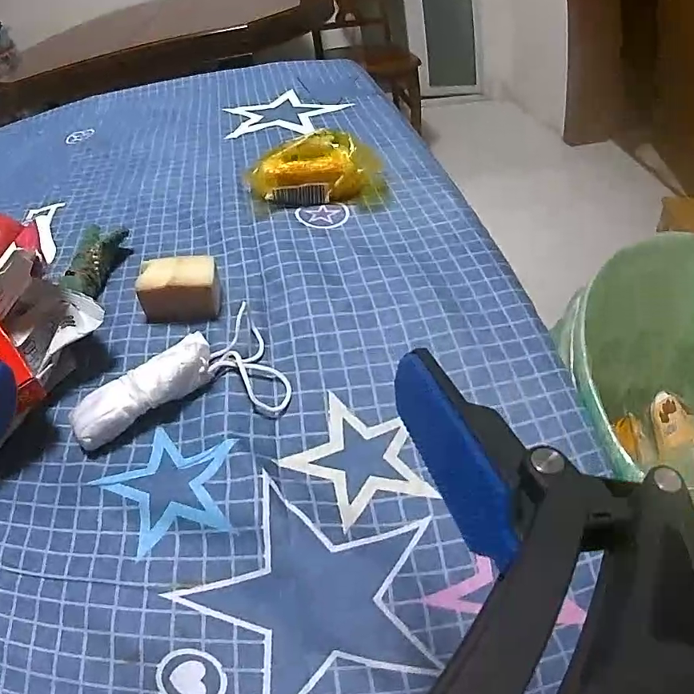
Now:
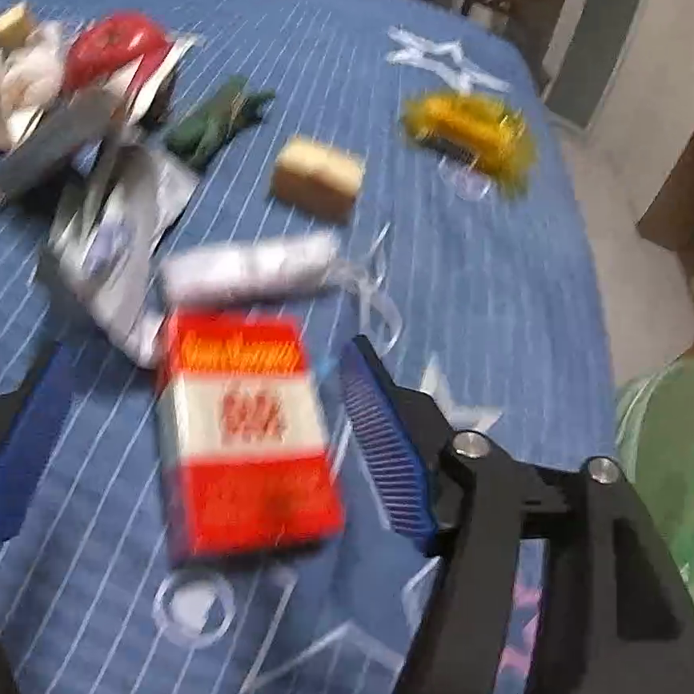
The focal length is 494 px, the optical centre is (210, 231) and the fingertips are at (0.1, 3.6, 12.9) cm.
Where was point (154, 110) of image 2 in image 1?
[34, 286]
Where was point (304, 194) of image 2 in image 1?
[170, 305]
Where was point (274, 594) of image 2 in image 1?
[256, 650]
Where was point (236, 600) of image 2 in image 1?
[223, 666]
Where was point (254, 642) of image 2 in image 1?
[255, 692]
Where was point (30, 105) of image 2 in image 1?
out of view
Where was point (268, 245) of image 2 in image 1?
[145, 364]
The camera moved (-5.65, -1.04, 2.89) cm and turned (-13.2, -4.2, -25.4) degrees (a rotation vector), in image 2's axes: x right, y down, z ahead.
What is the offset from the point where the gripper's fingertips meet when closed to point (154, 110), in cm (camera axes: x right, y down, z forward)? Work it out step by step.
Match in image 1: (34, 286)
Lens distortion: too large to triangulate
Depth by eye ≈ 31.7 cm
Right of the camera ≈ -3.7 cm
Down from the camera ≈ -8.0 cm
From the fingertips = (right, down, depth) − fingertips = (-3.7, -8.0, 31.7) − (0.1, 3.6, 12.9) = (-3.8, -11.6, 18.8) cm
Between the fingers? no
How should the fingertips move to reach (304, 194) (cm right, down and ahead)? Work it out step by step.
Match in image 1: (170, 305)
Lens distortion: small
Without the rotation = (170, 305) rotated by (13.2, 4.2, 25.4) degrees = (203, 178)
Disparity in x = 203 − 304 = -101 px
Pixels from centre = 203 − 210 = -7 px
Depth = (focal length × move right − pixels from centre × move ahead) ÷ disparity = (494 × (-5.65) − (-7) × 2.89) ÷ (-101) = (-2791.1 − (-20.23)) ÷ (-101) = -2770.87 ÷ (-101) = 27.4 cm
Right of the camera = (x − centre x) × depth ÷ focal length = (304 − 210) × 27.4 ÷ 494 = 5.2 cm
Down from the camera = (y − centre y) × depth ÷ focal length = (194 − 231) × 27.4 ÷ 494 = -2.1 cm
From the fingertips = (right, down, depth) − fingertips = (5.2, -2.1, 27.4) − (0.1, 3.6, 12.9) = (5.1, -5.7, 14.5) cm
Between the fingers? no
